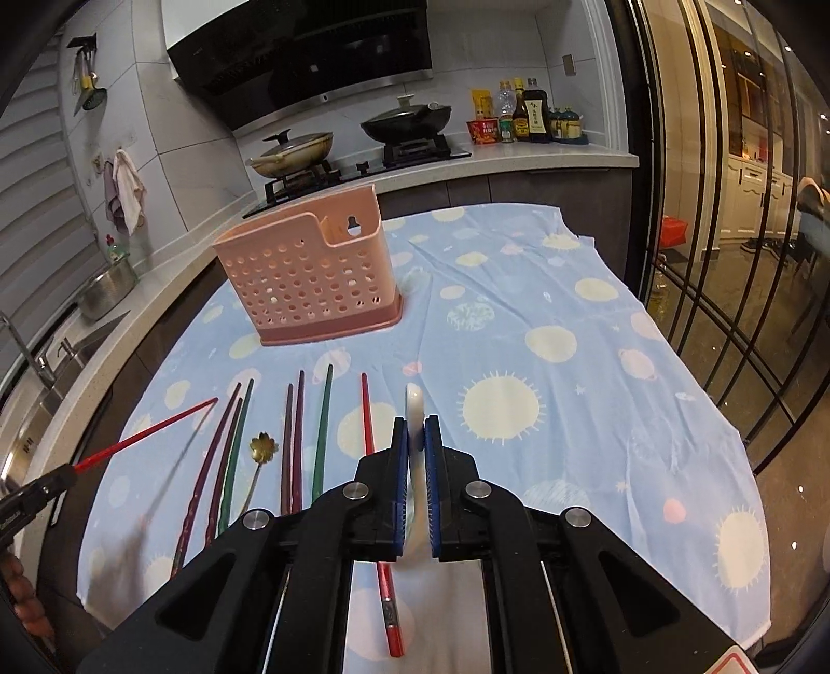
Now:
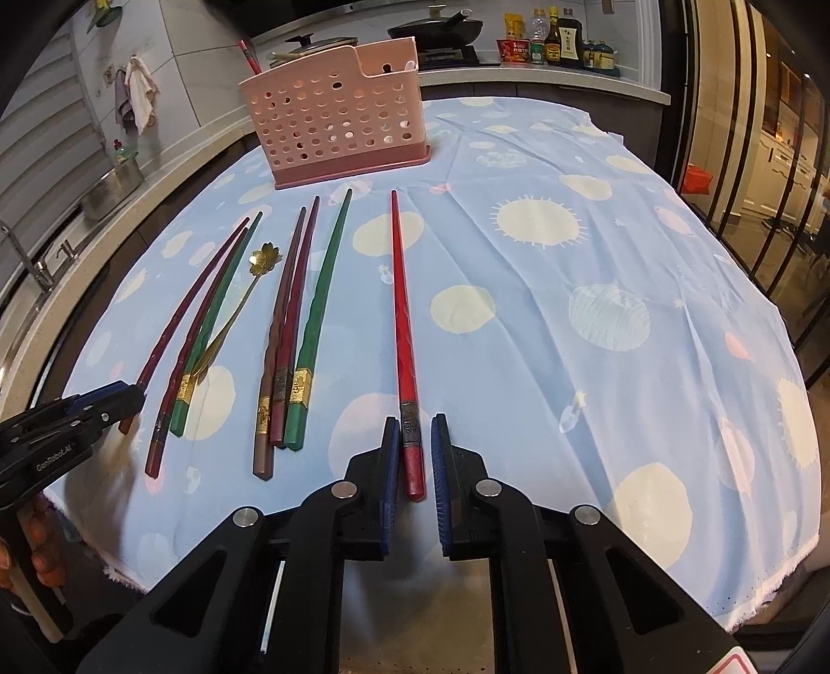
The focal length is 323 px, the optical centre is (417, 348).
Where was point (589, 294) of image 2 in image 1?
[536, 496]
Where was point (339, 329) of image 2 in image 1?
hidden
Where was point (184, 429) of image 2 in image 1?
hidden
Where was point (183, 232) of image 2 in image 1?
[181, 379]
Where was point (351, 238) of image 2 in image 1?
[335, 433]
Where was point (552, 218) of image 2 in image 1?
[513, 400]
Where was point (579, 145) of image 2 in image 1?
[547, 273]
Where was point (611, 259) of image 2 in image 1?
[564, 444]
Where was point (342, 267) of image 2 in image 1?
[330, 469]
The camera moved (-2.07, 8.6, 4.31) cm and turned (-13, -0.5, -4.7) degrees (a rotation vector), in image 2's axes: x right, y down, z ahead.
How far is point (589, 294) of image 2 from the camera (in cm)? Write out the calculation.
Match in image 1: (536, 496)
Lens distortion: too large to triangulate
Estimated depth ≈ 15.7 cm
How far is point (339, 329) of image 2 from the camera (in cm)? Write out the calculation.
Match in image 1: hidden, so can't triangulate
Estimated depth ≈ 16.8 cm
